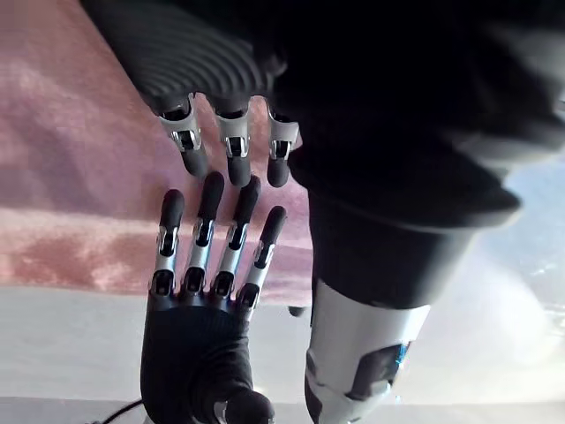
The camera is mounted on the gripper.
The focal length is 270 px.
Distance from camera to pixel <320, 344> minus distance to pixel <433, 290>: what is it (inches)? Roughly is fine.
Answer: Pixel <320, 344> is farther by 1 inch.
Are the camera and pixel <210, 69> separated by more than 1.2 inches? Answer yes or no.
Answer: yes
Is the camera closer to pixel <330, 368> than to pixel <346, 254>? Answer yes or no.
Answer: no
